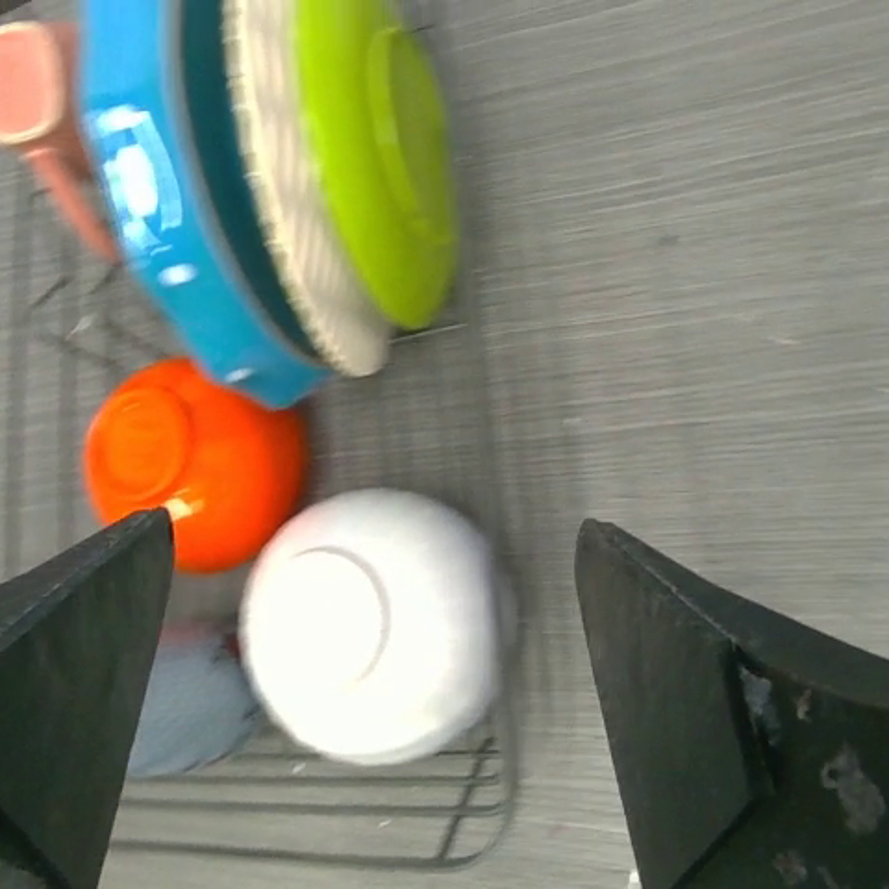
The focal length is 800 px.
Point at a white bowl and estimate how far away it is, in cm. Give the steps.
Position in the image: (373, 619)
Endpoints: (375, 489), (375, 765)
Span in the image = 765 - 489 = 276 px
Real span ≈ 10.8 cm
Depth = focal length · real span / span in the image = 800 · 10.8 / 276 = 31.3 cm
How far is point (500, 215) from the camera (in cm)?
40.3
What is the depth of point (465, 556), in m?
0.320
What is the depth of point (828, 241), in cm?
34.1
